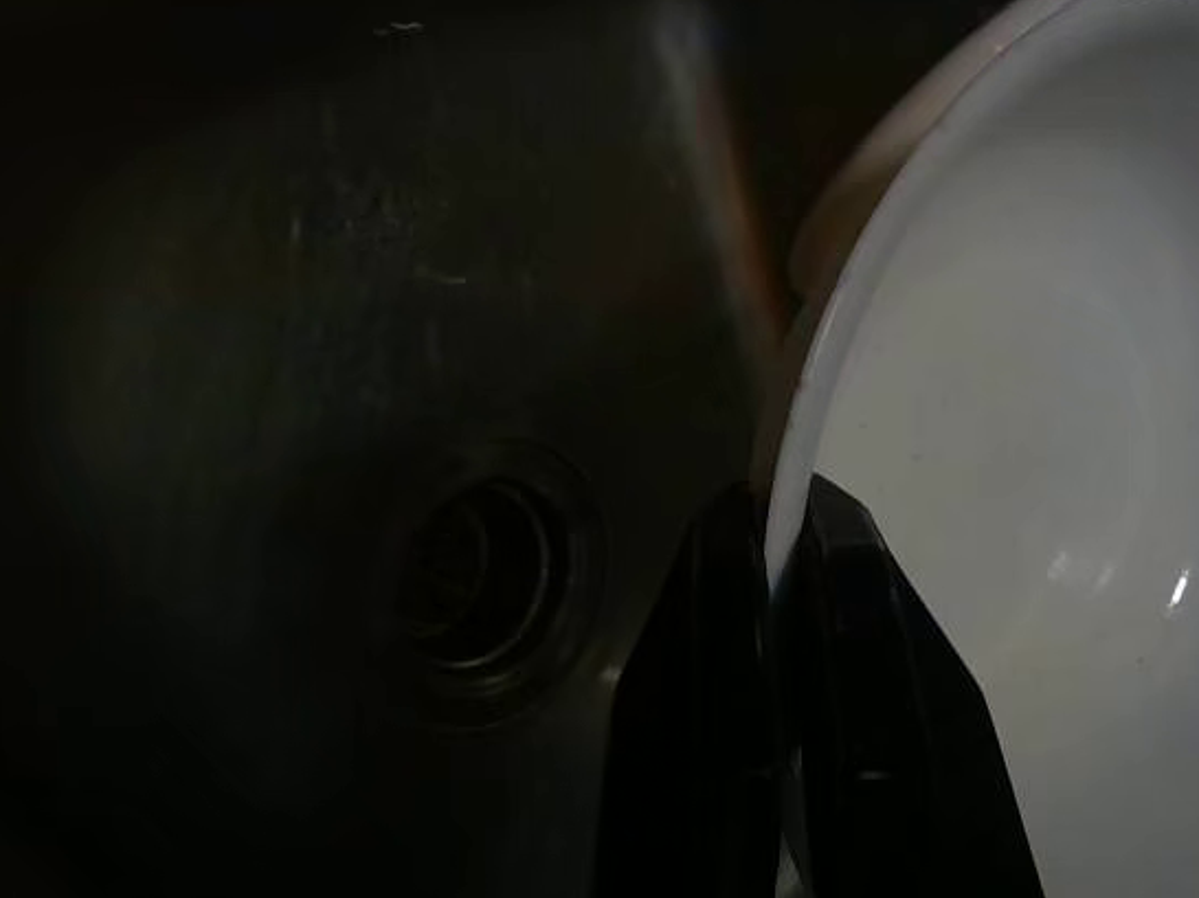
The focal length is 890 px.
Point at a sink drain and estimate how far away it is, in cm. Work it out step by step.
Position in the image: (528, 624)
Edge pixels: (483, 726), (512, 446)
Apparent size = sqrt((512 - 483)**2 + (726 - 446)**2) = 281 px
Physical size ~ 10.6 cm
Depth = focal length * physical size / apparent size = 890 * 10.6 / 281 = 33.6 cm
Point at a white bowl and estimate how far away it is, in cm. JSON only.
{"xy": [1103, 361], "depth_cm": 14.6}
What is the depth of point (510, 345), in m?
0.332
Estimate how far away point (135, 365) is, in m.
0.254
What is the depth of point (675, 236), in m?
0.373
